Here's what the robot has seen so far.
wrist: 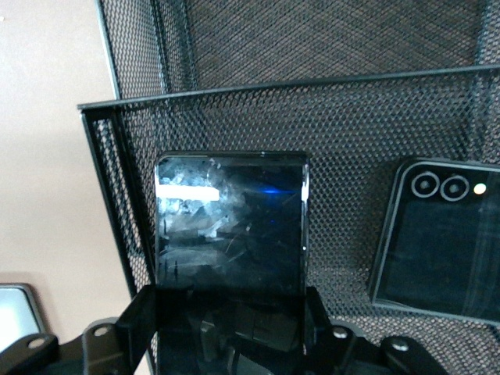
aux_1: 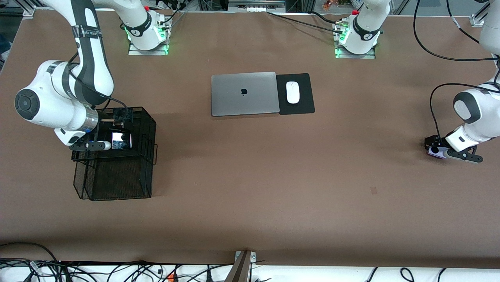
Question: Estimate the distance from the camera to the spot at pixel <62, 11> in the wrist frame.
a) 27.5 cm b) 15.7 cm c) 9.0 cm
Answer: a

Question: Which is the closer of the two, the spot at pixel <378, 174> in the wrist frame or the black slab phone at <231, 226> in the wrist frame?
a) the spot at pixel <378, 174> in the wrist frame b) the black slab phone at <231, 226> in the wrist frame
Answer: b

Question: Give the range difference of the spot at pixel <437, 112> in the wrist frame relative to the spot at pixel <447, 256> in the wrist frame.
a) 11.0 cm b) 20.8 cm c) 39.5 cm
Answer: a

